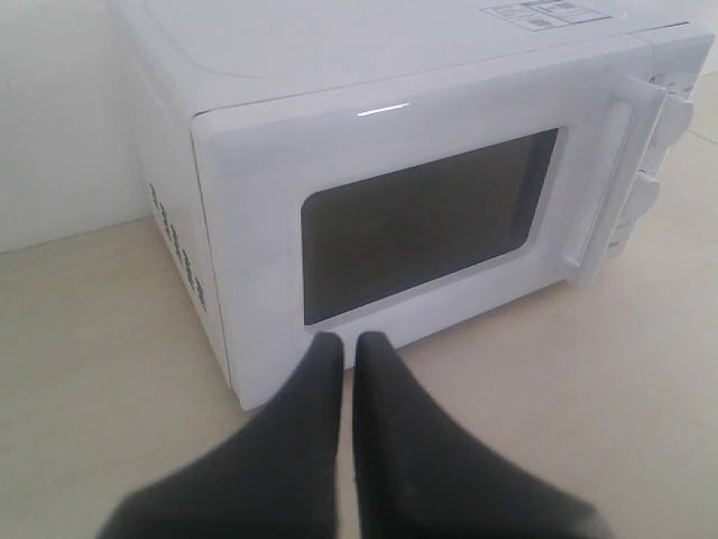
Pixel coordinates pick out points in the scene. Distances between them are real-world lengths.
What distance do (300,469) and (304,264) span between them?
30.8 centimetres

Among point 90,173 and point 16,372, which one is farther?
point 90,173

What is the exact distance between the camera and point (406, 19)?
45.1 centimetres

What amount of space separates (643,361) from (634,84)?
24.6 cm

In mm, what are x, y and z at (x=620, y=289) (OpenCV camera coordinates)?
(276, 47, 582)

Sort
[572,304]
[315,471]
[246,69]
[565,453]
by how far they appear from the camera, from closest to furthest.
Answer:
[315,471] < [246,69] < [565,453] < [572,304]

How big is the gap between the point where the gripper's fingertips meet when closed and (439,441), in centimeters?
4.8

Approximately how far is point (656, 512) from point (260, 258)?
13.05 inches

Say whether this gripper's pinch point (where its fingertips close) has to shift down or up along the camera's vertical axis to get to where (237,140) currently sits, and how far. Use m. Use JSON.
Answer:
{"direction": "up", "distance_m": 0.088}

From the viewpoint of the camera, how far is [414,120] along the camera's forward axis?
34.2 centimetres

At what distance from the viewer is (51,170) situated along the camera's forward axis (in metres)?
0.569

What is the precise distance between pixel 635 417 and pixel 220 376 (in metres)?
0.350

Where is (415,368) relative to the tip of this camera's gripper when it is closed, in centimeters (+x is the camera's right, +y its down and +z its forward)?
(5.1, 7.9, 37.3)

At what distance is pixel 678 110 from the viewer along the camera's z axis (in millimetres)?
473

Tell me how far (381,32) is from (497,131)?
0.120 metres

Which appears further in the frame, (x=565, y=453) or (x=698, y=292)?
(x=698, y=292)

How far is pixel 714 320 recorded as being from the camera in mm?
547

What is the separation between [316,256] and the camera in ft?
1.224

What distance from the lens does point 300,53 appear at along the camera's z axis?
383 mm

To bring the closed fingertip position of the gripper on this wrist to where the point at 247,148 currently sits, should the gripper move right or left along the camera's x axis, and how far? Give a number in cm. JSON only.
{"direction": "left", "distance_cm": 6.1}

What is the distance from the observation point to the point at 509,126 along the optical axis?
392 mm

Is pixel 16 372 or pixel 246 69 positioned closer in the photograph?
pixel 246 69

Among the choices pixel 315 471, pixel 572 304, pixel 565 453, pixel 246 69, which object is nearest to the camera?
pixel 315 471

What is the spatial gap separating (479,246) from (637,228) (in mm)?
306

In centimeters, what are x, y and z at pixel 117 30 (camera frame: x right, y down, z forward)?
(-21.1, -18.8, 49.2)

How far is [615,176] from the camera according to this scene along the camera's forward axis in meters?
0.470

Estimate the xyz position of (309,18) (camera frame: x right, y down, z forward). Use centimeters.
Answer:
(-3.8, -18.2, 44.8)
